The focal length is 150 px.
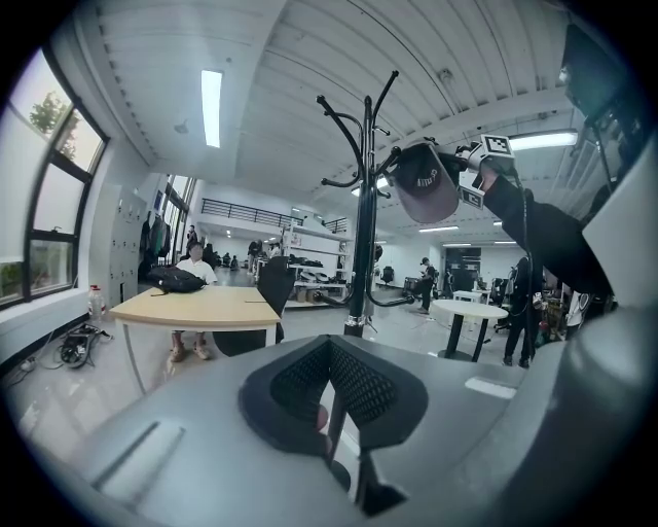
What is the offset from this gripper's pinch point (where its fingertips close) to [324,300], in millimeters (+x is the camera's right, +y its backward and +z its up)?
(-13, -192, -25)

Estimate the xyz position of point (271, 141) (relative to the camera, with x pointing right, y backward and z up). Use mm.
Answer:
(-834, -1942, 1815)

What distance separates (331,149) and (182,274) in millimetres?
2492

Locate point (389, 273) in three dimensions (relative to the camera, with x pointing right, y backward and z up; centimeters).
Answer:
(210.4, -500.5, -42.6)

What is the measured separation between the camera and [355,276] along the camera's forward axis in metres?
0.374

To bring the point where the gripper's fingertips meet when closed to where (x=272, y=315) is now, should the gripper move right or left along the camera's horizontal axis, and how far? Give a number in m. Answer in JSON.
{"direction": "left", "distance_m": 0.354}

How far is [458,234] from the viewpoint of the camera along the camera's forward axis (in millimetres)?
4620

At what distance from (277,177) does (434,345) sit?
4303 mm

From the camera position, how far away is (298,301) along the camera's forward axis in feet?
11.205

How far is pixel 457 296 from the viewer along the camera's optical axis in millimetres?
3137

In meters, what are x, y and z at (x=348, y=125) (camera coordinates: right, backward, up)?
(0.268, -1.576, 1.713)

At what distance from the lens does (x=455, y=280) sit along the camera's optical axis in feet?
16.295

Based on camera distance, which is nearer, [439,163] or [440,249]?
[439,163]

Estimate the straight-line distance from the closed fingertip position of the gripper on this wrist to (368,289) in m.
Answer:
0.283

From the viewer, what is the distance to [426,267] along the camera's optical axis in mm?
3963

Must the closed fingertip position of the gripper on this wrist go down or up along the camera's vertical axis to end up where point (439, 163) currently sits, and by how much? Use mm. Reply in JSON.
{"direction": "up", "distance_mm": 279}

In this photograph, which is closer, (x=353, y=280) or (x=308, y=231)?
(x=353, y=280)

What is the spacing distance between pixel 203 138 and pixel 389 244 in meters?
5.729

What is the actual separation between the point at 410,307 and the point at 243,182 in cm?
560.4

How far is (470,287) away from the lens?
4616 mm

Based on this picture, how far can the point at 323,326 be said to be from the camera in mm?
2644

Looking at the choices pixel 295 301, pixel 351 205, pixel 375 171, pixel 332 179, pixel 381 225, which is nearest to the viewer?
pixel 375 171

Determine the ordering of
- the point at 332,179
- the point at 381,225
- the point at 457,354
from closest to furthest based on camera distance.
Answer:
the point at 457,354, the point at 332,179, the point at 381,225

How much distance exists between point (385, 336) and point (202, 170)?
15.282ft

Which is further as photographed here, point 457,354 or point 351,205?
point 351,205

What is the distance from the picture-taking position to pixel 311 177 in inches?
116.66

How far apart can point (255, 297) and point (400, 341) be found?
7.313 feet
